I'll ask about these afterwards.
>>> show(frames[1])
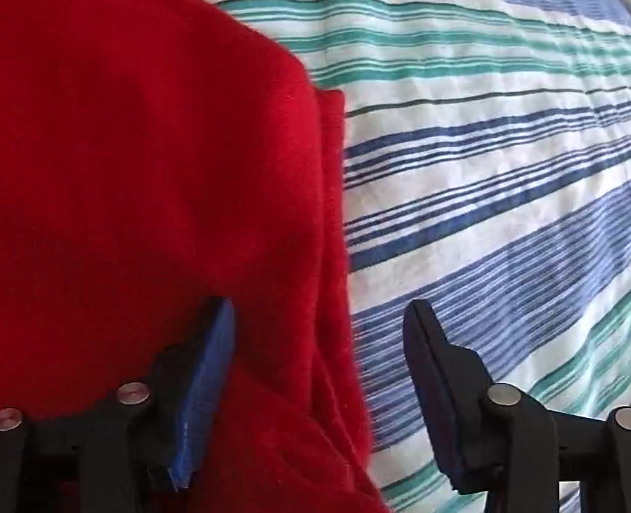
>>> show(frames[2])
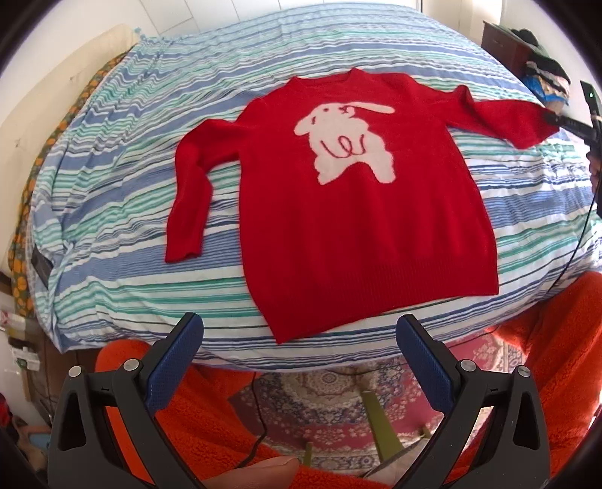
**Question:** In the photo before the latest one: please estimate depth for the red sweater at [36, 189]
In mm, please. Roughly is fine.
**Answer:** It's 98 millimetres away.

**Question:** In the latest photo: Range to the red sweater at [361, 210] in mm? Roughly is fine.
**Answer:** The depth is 260 millimetres.

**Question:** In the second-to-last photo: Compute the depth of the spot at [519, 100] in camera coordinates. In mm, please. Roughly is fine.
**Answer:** It's 192 millimetres away.

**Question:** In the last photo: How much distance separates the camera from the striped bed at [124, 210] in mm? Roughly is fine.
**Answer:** 378 millimetres, roughly.

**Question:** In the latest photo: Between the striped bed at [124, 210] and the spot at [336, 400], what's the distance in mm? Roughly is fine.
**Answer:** They're about 736 millimetres apart.

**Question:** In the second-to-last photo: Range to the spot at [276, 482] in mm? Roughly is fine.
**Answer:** 100 millimetres or so.

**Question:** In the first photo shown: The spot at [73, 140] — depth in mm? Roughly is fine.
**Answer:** About 104 millimetres from the camera.

